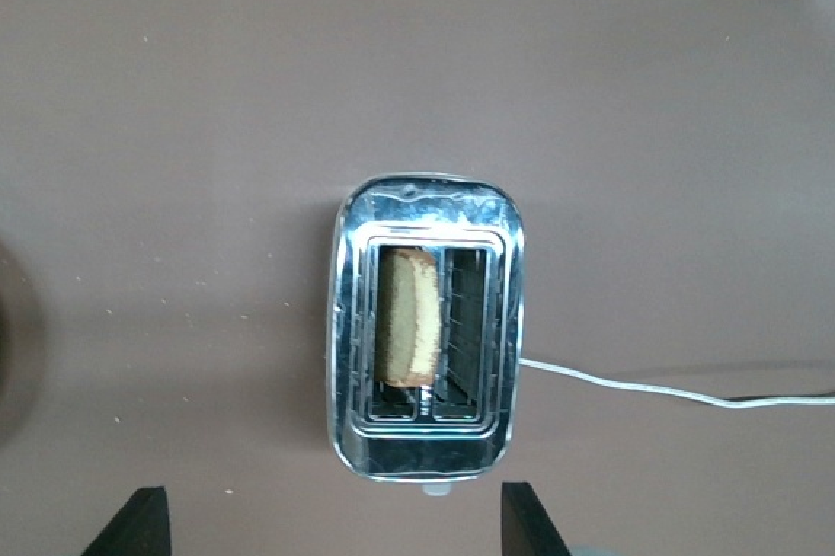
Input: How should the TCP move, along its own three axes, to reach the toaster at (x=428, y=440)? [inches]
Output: Move 2.3 inches to the right, 3.6 inches down and 10.7 inches forward.
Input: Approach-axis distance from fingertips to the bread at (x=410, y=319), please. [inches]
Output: 10.7 inches more.
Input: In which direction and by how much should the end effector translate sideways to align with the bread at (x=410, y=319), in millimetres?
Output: It comes to 42 millimetres to the right.
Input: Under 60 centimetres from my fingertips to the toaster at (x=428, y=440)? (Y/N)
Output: Y
